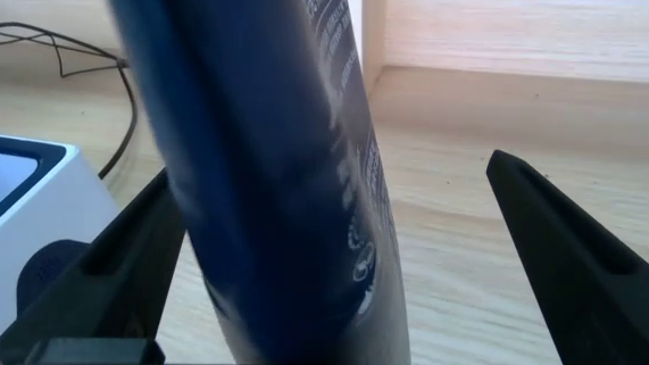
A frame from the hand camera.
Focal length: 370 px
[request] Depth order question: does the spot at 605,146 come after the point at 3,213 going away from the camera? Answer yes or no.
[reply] Yes.
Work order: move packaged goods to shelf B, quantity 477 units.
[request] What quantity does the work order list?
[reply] 477 units
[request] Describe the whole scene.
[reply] A dark blue package with pale printing along one side stands close to the camera, between two black gripper fingers. Behind it is a light wooden surface with a pale wooden panel at the back. On the left there is part of a white object with dark parts, and a thin black cable.
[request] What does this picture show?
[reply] It shows a dark blue printed package between the black fingers of a gripper, over a light wooden surface.
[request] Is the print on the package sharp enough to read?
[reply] No, the print is too blurry to read.
